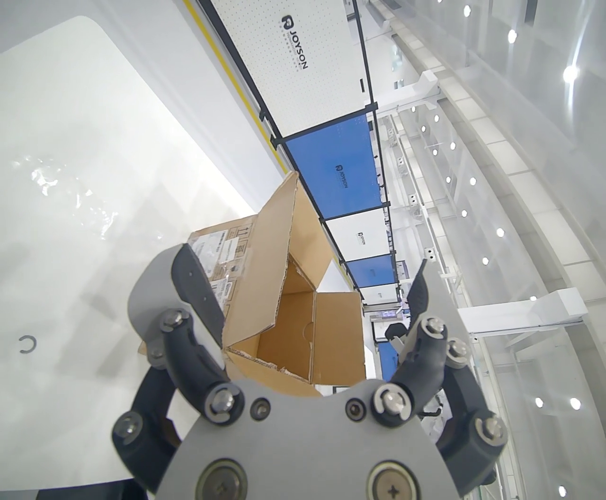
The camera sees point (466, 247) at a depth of 20.7ft.
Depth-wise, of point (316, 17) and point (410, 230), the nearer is point (316, 17).
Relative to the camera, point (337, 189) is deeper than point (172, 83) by 6.0ft.
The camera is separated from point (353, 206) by 11.1ft.
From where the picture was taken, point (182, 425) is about 1.2ft away.
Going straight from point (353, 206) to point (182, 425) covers 10.8ft.
